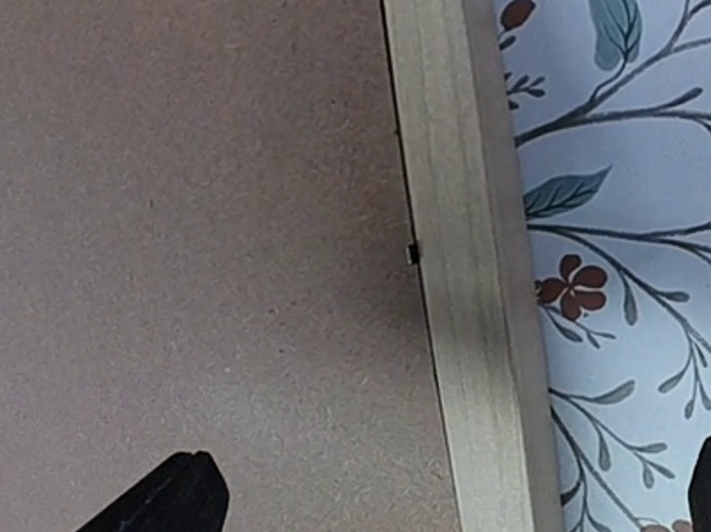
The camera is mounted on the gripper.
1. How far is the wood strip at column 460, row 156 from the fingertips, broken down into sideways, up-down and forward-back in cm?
0.2 right, 3.6 up, 5.8 forward
